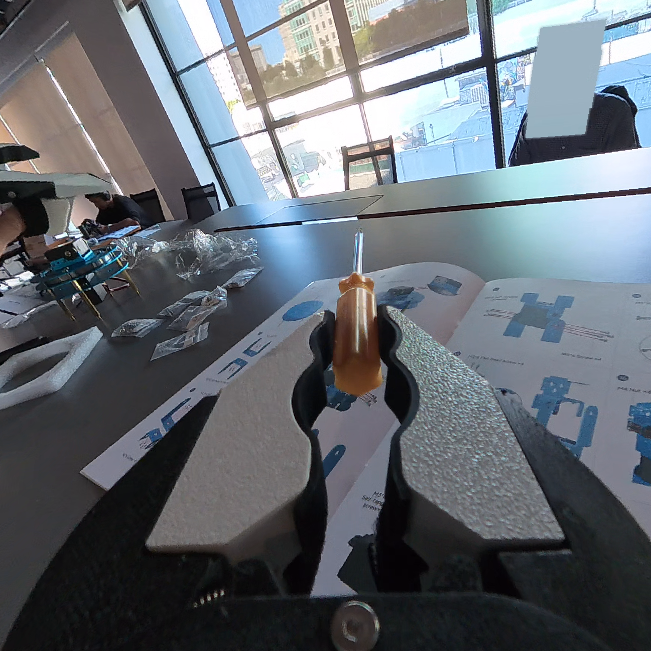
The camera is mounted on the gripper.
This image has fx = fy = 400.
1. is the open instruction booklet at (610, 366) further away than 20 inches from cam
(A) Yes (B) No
(B) No
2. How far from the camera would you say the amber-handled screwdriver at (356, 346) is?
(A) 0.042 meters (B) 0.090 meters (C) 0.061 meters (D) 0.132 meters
(D) 0.132 meters
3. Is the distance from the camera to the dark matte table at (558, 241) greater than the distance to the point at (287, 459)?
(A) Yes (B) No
(A) Yes
